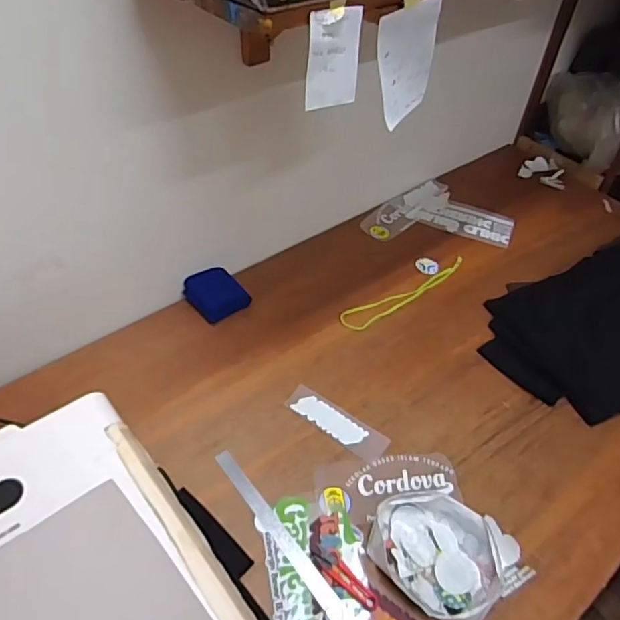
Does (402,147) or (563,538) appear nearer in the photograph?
(563,538)

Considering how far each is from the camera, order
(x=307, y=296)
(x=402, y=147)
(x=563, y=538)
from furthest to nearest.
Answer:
(x=402, y=147)
(x=307, y=296)
(x=563, y=538)

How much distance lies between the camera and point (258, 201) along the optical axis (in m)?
1.19

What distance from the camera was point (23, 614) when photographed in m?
0.20

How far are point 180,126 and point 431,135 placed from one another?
776mm

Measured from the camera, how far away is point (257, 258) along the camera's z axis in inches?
48.83

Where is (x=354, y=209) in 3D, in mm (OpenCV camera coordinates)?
(116, -266, 1388)

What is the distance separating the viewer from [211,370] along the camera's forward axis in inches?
40.95

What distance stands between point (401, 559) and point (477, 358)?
0.46 meters

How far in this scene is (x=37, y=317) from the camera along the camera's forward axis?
1.00 metres

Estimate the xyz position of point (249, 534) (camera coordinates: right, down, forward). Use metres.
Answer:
(-0.095, 0.353, 0.828)

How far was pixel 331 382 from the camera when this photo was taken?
3.378 ft

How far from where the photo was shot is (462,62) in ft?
4.70

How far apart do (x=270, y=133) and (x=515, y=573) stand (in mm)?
926

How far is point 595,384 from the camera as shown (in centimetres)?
103.5

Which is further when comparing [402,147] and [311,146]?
[402,147]

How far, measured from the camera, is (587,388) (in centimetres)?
103.0

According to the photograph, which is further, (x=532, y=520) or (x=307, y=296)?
(x=307, y=296)

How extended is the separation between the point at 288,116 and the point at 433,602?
931 mm

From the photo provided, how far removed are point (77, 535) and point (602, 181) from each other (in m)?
1.74

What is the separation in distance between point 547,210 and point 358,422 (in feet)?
2.95

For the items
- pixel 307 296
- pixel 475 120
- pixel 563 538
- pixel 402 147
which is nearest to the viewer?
pixel 563 538

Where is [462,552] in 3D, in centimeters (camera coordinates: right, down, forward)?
(23.7, 37.8, 82.2)
